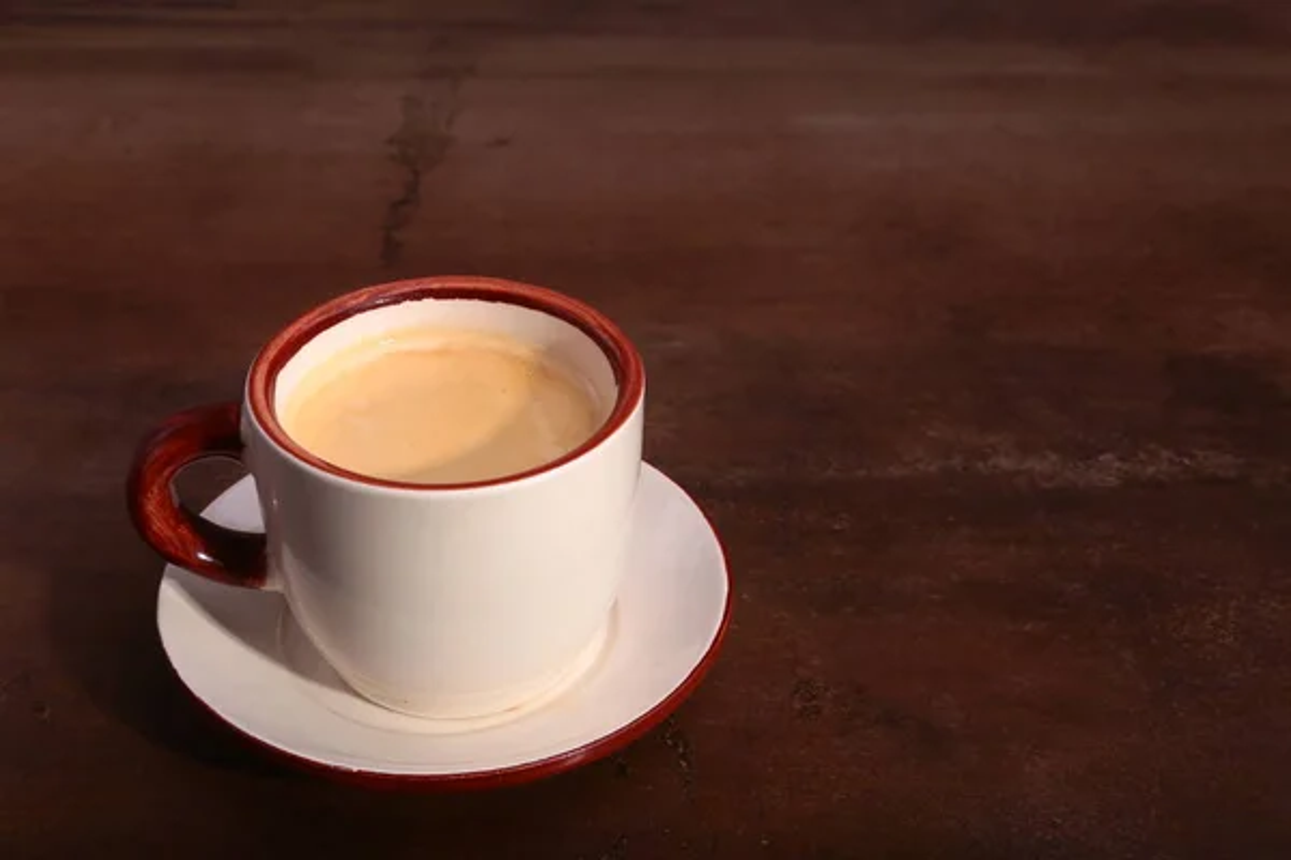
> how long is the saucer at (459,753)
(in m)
0.112m.
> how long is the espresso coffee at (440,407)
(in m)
0.068m.
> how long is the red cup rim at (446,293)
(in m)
0.081m.
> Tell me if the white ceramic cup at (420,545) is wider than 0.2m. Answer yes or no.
No.
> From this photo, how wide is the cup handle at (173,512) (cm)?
2.6cm.
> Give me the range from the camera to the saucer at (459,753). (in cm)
44.4cm.
